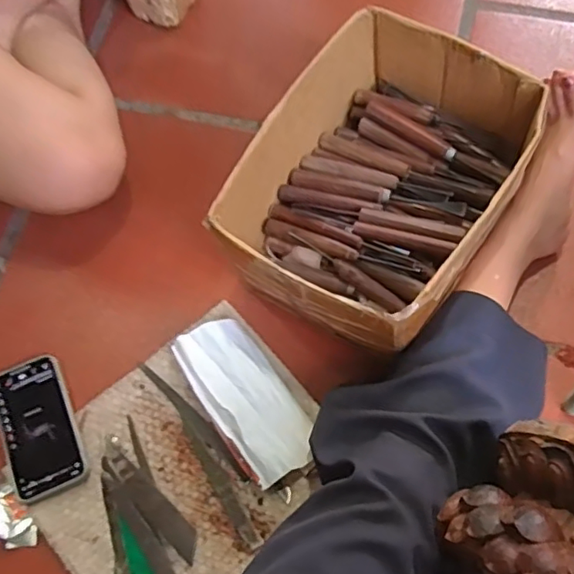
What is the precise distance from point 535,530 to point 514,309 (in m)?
0.348

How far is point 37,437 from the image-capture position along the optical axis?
681 millimetres

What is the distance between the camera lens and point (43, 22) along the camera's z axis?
0.792 meters

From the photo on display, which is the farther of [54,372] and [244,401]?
[54,372]

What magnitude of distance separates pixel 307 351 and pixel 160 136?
14.15 inches

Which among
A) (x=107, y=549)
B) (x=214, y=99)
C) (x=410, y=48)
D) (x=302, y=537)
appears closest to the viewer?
(x=302, y=537)

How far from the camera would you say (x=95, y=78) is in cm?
76.9

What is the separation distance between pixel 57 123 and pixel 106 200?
13.3 cm

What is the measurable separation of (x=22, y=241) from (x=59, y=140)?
17.5 centimetres

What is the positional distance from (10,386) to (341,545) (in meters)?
0.451

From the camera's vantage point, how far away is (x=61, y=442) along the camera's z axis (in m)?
0.670

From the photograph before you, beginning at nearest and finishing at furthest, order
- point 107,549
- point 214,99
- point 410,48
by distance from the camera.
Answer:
point 107,549 < point 410,48 < point 214,99

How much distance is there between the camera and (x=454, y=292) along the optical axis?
601 mm

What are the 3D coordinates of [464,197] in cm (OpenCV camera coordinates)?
(20.7, -10.0, 66.0)

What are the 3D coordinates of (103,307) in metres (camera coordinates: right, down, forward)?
(-0.213, 0.032, 0.756)

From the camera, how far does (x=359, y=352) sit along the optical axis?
645mm

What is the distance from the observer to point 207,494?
62.5cm

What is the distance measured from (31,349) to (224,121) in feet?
1.243

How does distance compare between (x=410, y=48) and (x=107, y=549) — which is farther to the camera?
(x=410, y=48)

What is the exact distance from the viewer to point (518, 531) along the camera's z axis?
0.355 m

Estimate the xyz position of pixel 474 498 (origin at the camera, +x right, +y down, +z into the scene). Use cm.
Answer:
(14.4, 16.2, 40.8)

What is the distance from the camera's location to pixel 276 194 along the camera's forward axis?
0.696 meters

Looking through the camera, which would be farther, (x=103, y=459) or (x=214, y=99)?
(x=214, y=99)
